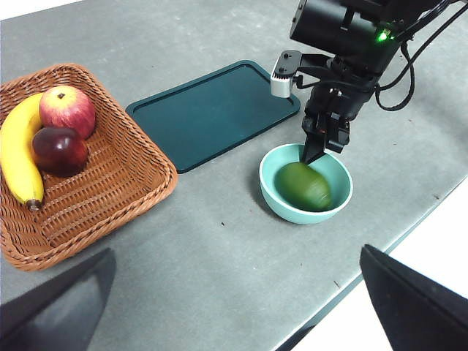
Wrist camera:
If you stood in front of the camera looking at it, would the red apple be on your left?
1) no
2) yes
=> 1
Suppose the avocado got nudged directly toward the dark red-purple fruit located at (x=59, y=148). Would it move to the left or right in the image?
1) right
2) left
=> 2
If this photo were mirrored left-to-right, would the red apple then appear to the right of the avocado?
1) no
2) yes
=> 2
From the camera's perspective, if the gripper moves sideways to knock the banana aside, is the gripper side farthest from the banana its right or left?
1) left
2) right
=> 2
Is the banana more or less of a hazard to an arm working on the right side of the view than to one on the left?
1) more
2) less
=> 2
